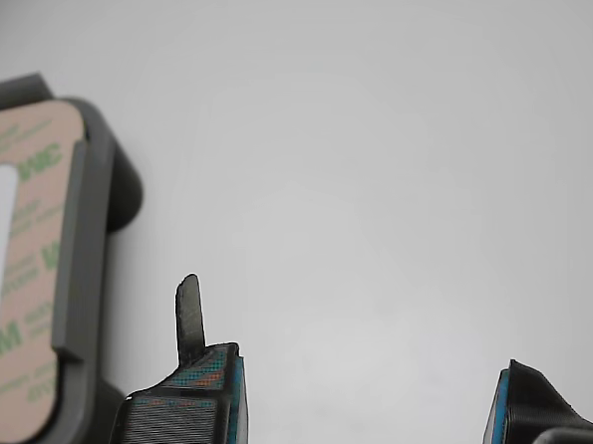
(1) How far off is pixel (557, 196) from whoever took this picture? Report lengths in millimeters. Return JSON.
Solution: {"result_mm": 309}
(2) 100 millimetres — is pixel (590, 376) closer than that to the camera? Return JSON.
Solution: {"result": false}
(3) Would you say pixel (53, 48) sits under 170 millimetres away from the camera? Return JSON.
Solution: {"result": false}
(4) Pixel (44, 175) from pixel (557, 196), distance? Report lengths in millimeters. Return JSON.
Solution: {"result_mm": 238}
(5) How far back from the lens is pixel (568, 166)? Report lengths in millimeters. Return JSON.
Solution: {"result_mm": 316}
(6) How far does the camera sit from pixel (126, 276)? Report lengths in millimeters. Return JSON.
Solution: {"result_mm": 327}
